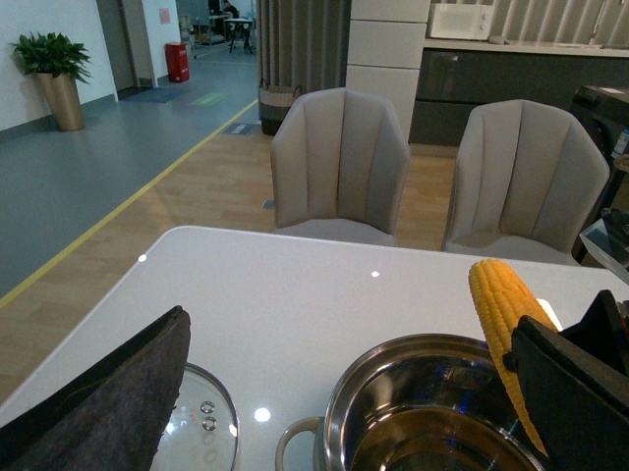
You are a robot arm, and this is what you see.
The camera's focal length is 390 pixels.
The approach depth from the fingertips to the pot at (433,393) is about 19.0 centimeters.
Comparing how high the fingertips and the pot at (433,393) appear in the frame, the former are higher.
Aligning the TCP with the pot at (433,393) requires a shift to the right.
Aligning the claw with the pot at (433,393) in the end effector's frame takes 11.5 centimeters right and 26.6 centimeters down.
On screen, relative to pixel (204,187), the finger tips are lower.
